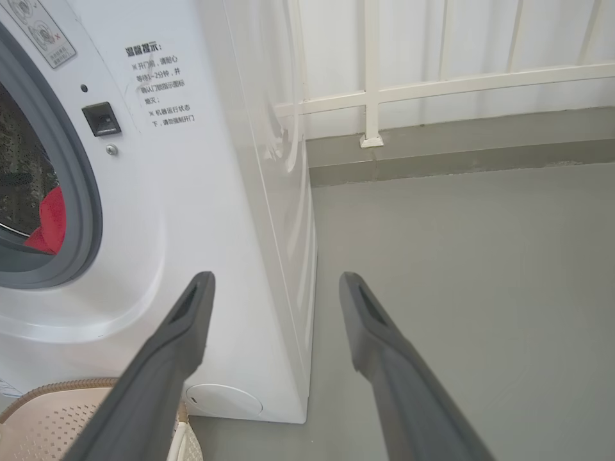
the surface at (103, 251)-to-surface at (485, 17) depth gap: 0.538 m
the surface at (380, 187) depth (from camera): 0.947 m
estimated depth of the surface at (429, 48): 0.850 m
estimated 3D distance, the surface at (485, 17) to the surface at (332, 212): 0.607 m
